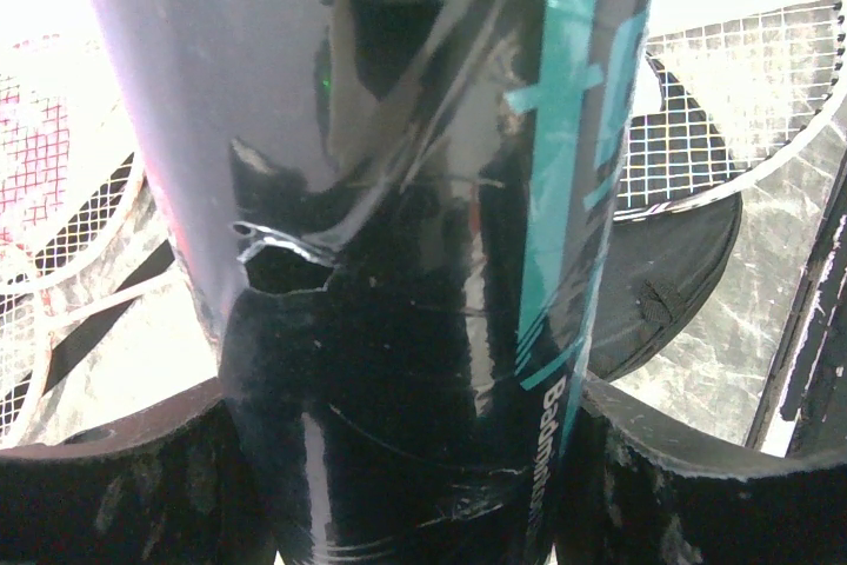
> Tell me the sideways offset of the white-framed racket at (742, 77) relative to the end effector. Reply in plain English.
Roughly 17 cm right.
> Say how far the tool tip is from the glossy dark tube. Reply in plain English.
My estimate: 10 cm.
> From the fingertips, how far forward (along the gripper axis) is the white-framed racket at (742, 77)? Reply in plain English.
18 cm.
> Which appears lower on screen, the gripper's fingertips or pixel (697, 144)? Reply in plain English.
The gripper's fingertips are lower in the photo.
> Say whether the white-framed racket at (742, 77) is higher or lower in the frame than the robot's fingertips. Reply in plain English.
The white-framed racket at (742, 77) is higher in the frame.
